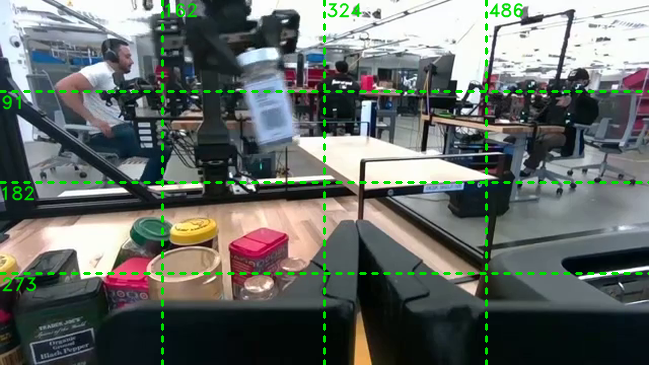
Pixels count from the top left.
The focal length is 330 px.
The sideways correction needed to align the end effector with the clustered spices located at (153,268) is 0.15 m left.
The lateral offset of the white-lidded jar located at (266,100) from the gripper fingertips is 0.07 m left.
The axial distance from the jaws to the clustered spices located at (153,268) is 0.14 m.
